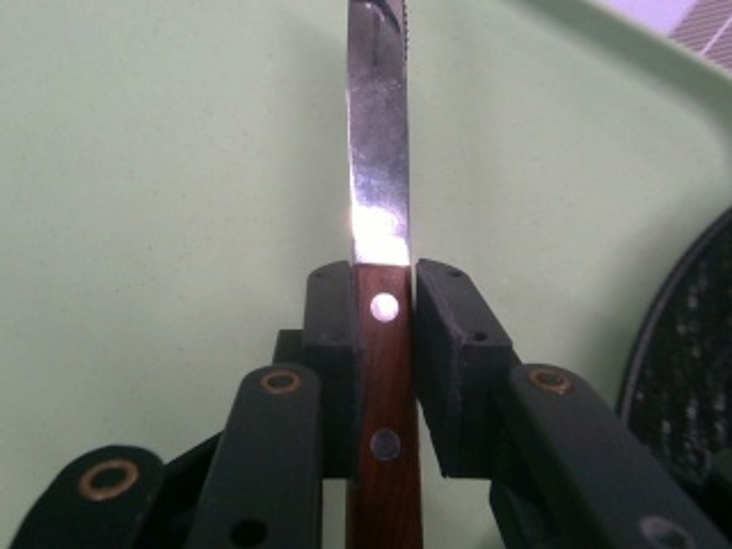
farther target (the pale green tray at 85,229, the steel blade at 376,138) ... The pale green tray.
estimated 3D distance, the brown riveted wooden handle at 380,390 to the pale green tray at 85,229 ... 123 mm.
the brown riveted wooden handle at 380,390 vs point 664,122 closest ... The brown riveted wooden handle at 380,390.
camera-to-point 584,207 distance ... 158 mm.
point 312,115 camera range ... 170 mm.
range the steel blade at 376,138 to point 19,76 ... 160 mm.
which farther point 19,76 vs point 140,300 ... Point 19,76.
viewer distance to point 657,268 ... 152 mm.
